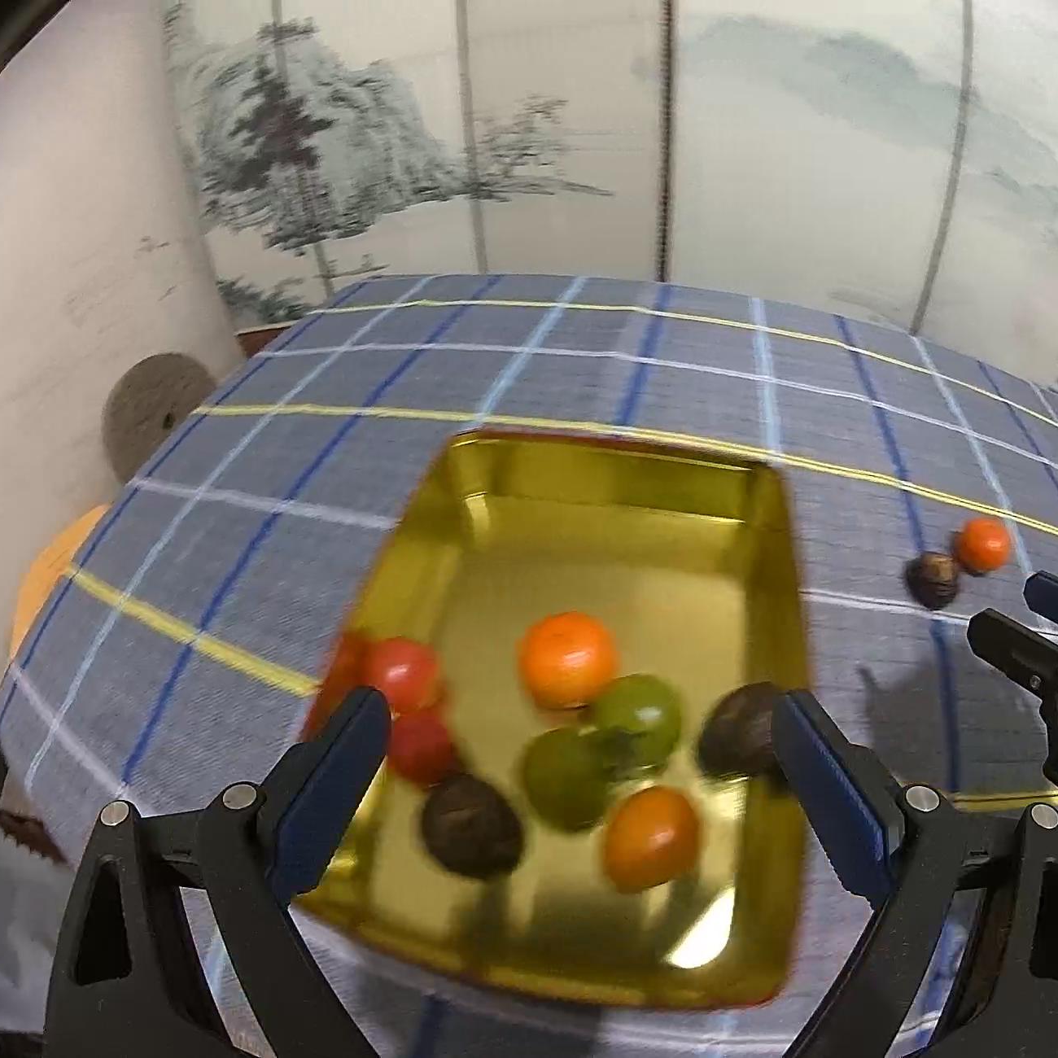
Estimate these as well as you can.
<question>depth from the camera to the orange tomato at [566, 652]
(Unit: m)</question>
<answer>About 0.191 metres</answer>
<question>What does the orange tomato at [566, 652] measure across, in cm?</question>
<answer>About 3.9 centimetres</answer>
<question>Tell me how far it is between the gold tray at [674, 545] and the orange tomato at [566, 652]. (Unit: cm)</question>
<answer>About 10.2 centimetres</answer>
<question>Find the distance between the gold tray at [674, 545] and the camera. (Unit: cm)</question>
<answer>About 26.5 centimetres</answer>
